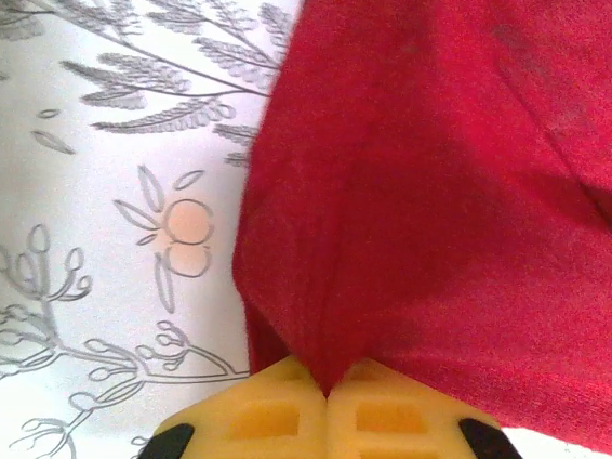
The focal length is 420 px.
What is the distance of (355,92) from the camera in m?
0.091

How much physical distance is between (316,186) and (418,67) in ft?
0.111

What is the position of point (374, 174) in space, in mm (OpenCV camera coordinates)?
(15, -12, 93)

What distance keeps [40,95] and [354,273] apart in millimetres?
78

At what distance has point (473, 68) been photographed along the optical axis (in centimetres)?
9.1

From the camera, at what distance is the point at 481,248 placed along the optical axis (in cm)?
9.3

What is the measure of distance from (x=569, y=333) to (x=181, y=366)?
0.089 meters

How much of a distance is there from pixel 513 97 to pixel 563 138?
1.5cm

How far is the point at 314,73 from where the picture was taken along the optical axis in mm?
91

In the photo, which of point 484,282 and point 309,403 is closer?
point 309,403

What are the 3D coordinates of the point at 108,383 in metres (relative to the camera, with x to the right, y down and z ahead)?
(-0.045, 0.035, 0.097)

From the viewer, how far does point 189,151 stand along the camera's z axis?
9.2cm

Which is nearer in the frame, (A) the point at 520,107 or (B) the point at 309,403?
(B) the point at 309,403

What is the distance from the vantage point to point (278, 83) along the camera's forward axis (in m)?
0.091

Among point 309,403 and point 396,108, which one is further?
point 396,108

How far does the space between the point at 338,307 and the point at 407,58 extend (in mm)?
56

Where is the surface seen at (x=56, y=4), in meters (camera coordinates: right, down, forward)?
(-0.052, -0.047, 0.088)

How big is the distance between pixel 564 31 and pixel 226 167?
8.1cm

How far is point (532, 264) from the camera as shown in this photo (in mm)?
93

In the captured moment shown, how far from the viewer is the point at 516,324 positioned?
0.311 feet

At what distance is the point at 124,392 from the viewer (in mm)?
97
